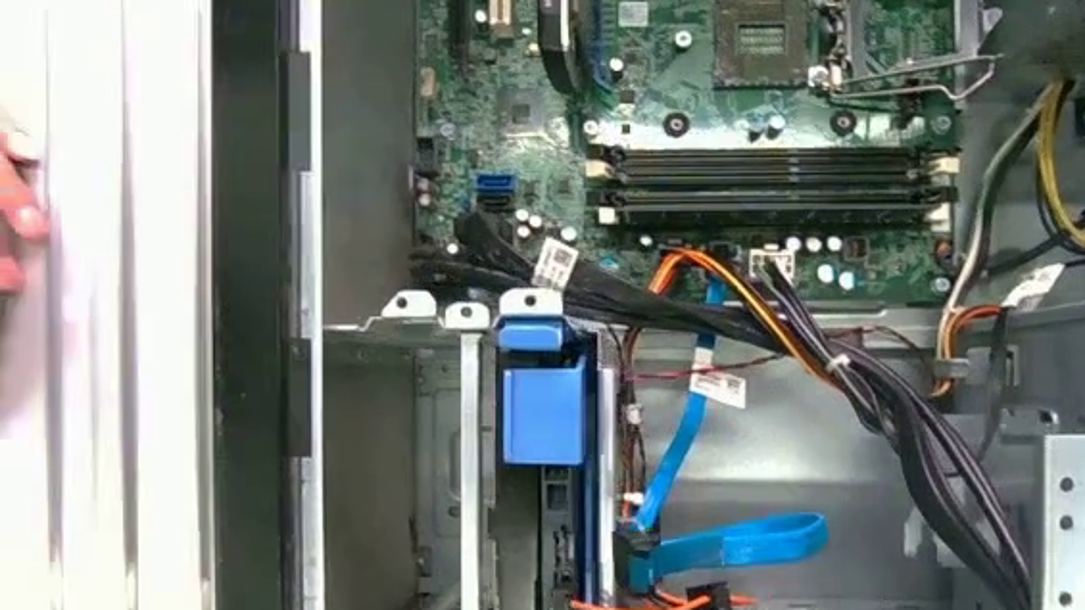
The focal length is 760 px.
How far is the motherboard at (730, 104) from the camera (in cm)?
34.4
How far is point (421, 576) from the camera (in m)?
0.365
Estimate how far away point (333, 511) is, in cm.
25.4
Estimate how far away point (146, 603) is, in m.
0.386
